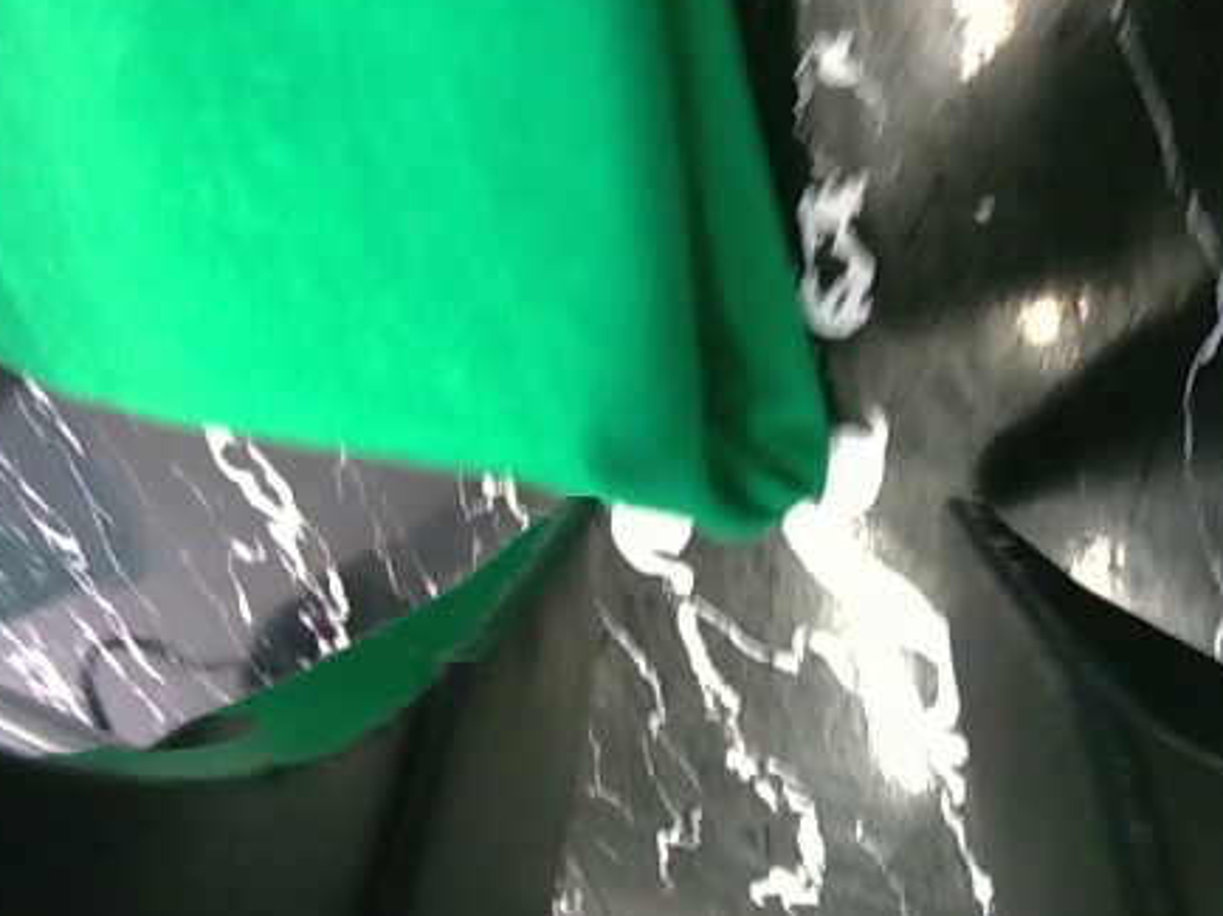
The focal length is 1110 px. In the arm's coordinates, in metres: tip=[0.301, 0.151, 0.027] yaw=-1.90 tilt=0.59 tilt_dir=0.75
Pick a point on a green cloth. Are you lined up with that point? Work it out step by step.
Green cloth: pixel (308, 88)
Spot straight below the gripper: (803, 484)
Error right in the image: about -0.065 m
Error up in the image: about 0.051 m
Image right, in the arm's axes = (cos(yaw), sin(yaw)) = (cos(-1.90), sin(-1.90)) = (-0.323, -0.946)
Image up, in the arm's axes = (-sin(yaw), cos(yaw)) = (0.946, -0.323)
Move = error right * image right + error up * image up = -0.065 * (-0.323, -0.946) + 0.051 * (0.946, -0.323) = (0.069, 0.045) m
Goal = tip + move = (0.301, 0.151) + (0.069, 0.045) = (0.370, 0.196) m
Length of the move = sqrt(0.069^2 + 0.045^2) = 0.082 m
Lined up (within 0.02 m)? 0.082 >= 0.02, so no
